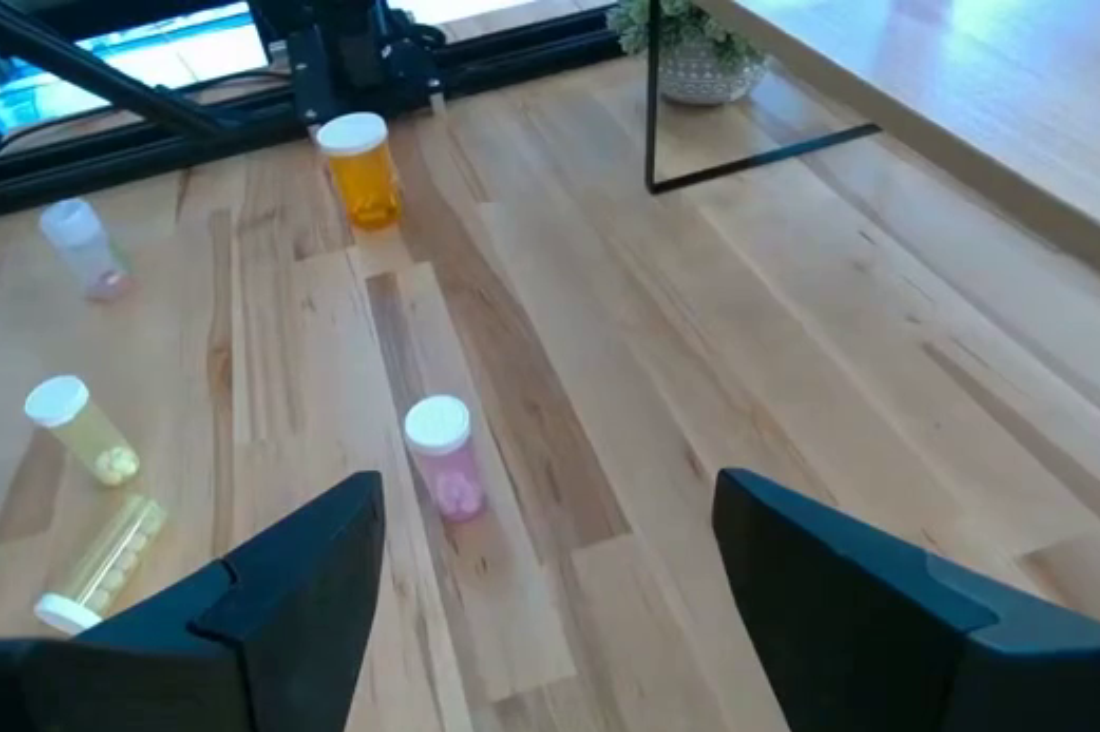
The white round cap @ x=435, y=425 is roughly 2.7 centimetres across.
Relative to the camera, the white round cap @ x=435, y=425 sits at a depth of 27.5 centimetres.
